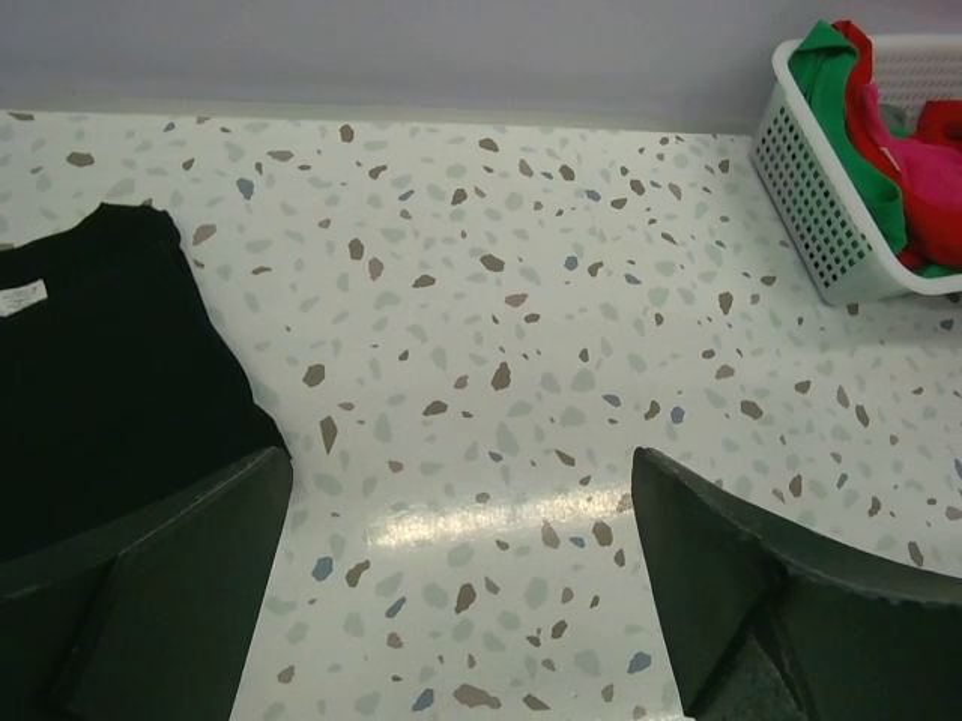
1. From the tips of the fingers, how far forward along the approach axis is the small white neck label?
22.1 cm
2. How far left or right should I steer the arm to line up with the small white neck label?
Left by 31.7 cm
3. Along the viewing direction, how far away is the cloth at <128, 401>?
37.7 cm
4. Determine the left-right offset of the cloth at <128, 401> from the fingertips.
Left by 22.6 cm
